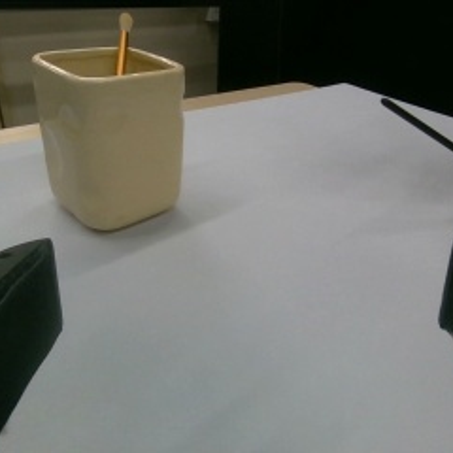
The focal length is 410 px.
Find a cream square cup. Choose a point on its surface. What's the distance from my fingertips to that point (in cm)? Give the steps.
Where the fingertips would meet: at (245, 253), depth ≈ 11.4 cm
Cream square cup: at (110, 116), depth ≈ 24.5 cm
Forward = object depth − fingertip depth = 24.5 − 11.4 = 13.1 cm
Right of the fingertips ≈ -6.9 cm
Down from the fingertips ≈ -7.4 cm
Straight-line distance = √(forward² + right² + down²) = √(13.1² + (-6.9)² + (-7.4)²) = 16.6 cm
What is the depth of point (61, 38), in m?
1.401
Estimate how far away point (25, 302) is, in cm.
7.6
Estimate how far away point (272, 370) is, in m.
0.207
